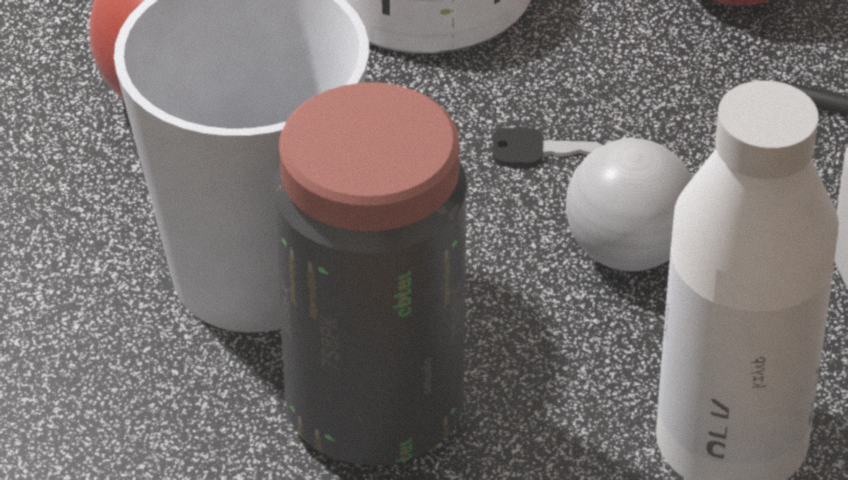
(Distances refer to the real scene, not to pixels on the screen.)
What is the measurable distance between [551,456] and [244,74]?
6.79 inches

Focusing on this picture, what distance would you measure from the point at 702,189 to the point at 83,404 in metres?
0.235

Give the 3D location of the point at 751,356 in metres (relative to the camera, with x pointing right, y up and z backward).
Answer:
(0.103, -0.037, -0.904)

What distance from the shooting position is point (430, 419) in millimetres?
947

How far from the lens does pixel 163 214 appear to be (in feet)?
3.198

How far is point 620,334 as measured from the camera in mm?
1003

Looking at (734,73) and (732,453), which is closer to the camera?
(732,453)

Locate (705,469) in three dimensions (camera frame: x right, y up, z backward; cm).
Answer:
(9.3, -7.6, -94.7)

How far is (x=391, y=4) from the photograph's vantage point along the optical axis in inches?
42.85

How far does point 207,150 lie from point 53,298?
4.62 inches

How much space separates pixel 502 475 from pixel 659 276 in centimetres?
10.9

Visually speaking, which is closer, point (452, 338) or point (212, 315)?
point (452, 338)

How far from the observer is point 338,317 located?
905 mm

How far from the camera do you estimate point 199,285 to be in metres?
0.991

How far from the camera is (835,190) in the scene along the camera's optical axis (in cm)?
105.4

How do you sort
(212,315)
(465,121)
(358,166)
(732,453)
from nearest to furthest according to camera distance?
(358,166), (732,453), (212,315), (465,121)

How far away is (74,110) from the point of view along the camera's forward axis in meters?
1.086

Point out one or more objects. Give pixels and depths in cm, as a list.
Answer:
- cup (222,167): 93.4 cm
- bottle (748,294): 88.5 cm
